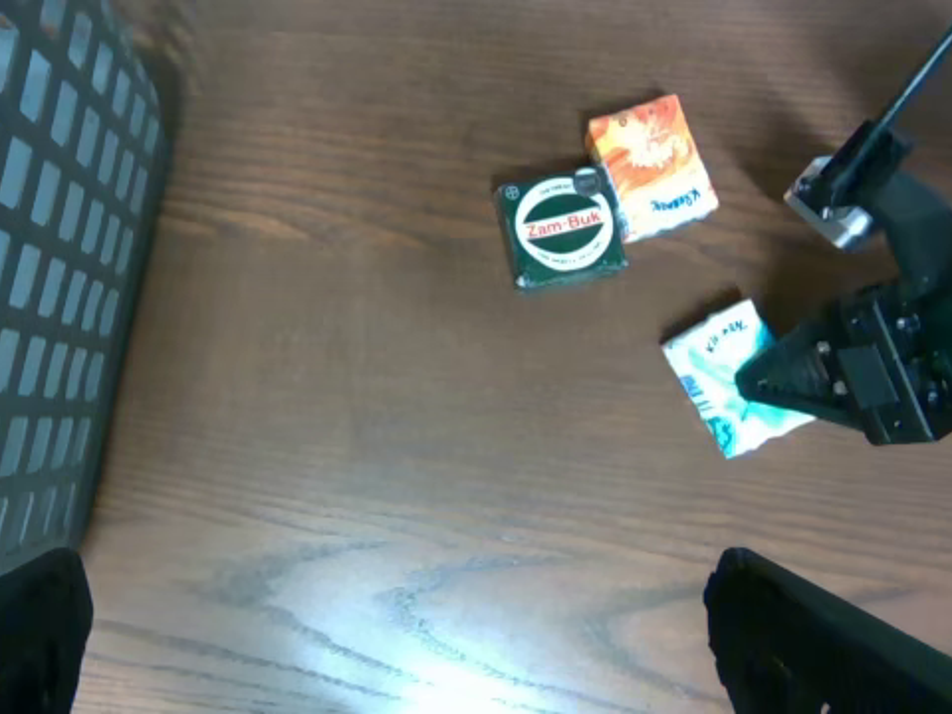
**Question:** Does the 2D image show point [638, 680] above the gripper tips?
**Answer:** no

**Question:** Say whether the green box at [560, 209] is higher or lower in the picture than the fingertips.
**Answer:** higher

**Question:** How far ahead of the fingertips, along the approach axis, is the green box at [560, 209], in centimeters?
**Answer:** 30

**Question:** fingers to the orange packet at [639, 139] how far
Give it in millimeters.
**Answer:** 351

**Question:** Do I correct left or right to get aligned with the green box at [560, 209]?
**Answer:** right

